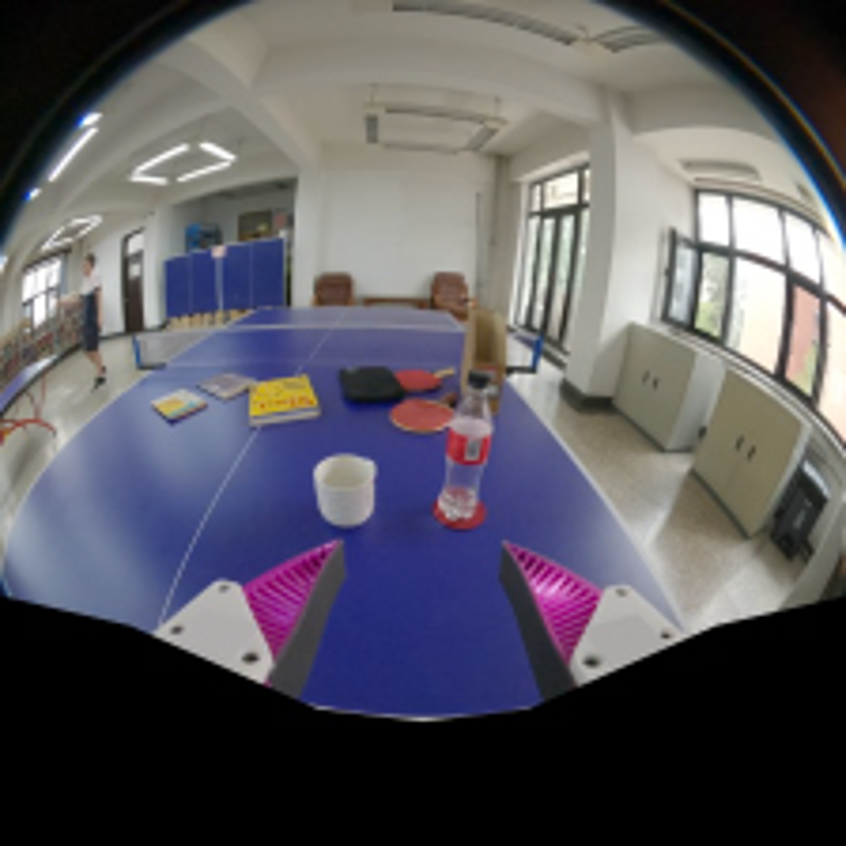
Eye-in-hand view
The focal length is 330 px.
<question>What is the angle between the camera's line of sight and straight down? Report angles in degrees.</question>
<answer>Roughly 62 degrees</answer>
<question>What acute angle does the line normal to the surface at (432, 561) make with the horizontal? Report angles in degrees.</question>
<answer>Roughly 90 degrees</answer>
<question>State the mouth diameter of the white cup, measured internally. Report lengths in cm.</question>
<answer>Roughly 7.9cm</answer>
